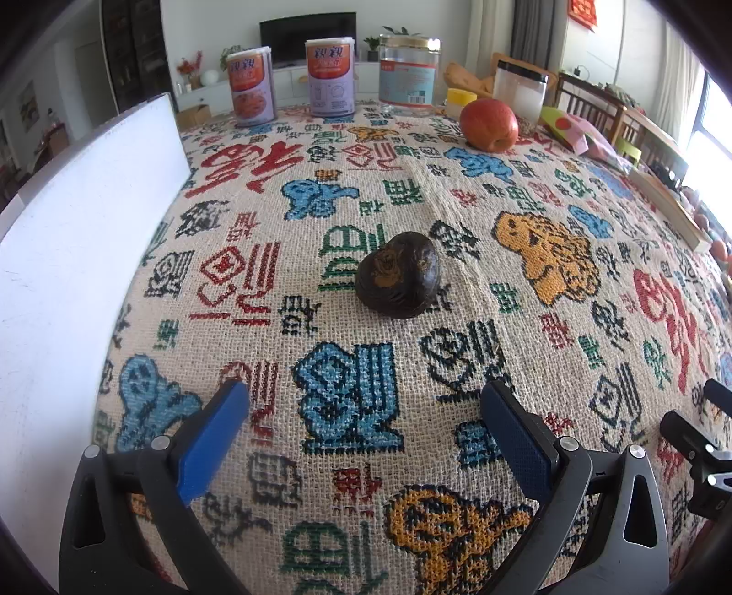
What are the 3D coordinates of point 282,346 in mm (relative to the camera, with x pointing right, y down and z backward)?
(-37, 20, -126)

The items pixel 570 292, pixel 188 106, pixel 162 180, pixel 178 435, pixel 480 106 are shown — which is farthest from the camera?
pixel 188 106

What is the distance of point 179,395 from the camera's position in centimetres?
10.9

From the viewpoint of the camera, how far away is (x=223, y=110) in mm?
1994

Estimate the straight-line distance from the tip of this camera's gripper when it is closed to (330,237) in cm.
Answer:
8.8

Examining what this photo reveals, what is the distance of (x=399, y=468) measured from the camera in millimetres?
94

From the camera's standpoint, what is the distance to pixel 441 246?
0.166 m

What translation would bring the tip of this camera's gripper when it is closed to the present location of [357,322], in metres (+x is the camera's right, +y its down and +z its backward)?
(-0.002, -0.026, -0.004)

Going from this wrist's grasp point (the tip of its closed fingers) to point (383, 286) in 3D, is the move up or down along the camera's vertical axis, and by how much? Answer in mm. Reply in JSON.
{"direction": "up", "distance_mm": 42}

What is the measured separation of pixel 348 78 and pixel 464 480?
0.419 metres

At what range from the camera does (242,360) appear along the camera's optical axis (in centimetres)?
12.2

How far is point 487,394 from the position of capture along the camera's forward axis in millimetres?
101

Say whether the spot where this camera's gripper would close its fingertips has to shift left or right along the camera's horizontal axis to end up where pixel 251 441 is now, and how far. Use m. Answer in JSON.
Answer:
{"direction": "left", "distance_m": 0.045}

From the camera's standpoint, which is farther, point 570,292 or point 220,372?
point 570,292

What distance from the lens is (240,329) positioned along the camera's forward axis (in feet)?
0.432

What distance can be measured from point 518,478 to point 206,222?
0.779 ft

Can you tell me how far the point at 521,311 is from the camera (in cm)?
13.8

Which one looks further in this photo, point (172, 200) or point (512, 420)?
point (172, 200)

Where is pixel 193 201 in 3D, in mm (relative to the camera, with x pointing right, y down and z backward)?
(-149, -90, -206)

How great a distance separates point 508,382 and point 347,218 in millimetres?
139

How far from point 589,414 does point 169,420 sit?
0.204 meters

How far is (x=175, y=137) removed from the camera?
197 mm

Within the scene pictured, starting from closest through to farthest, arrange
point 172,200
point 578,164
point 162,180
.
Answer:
point 162,180, point 172,200, point 578,164

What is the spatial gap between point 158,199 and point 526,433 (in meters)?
0.283

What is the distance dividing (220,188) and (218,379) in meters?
0.180

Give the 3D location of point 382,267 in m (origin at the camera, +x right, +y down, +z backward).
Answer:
(0.009, -0.016, -0.127)

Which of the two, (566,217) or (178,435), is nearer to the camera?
(178,435)
